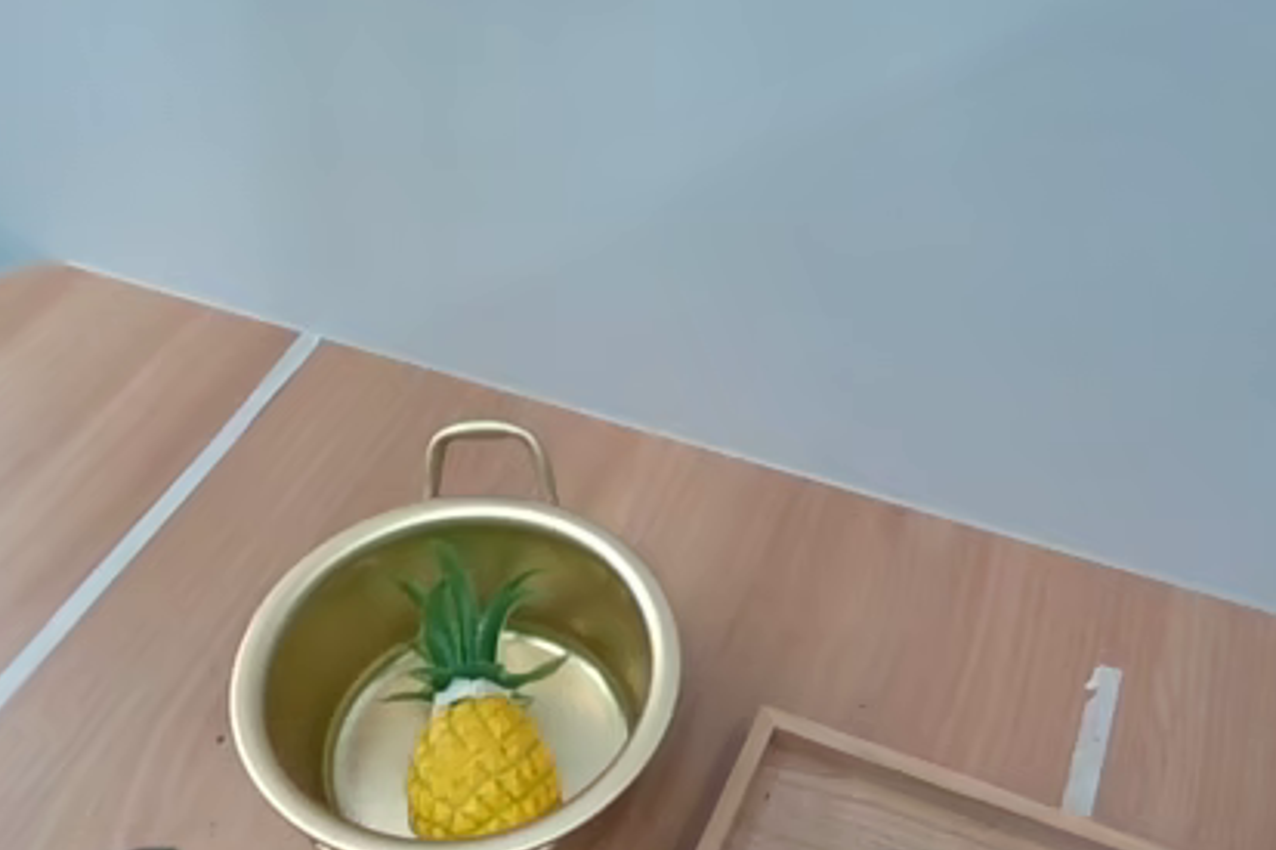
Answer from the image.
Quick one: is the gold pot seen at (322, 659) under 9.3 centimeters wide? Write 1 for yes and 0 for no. 0
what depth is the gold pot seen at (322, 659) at ~49.0 centimeters
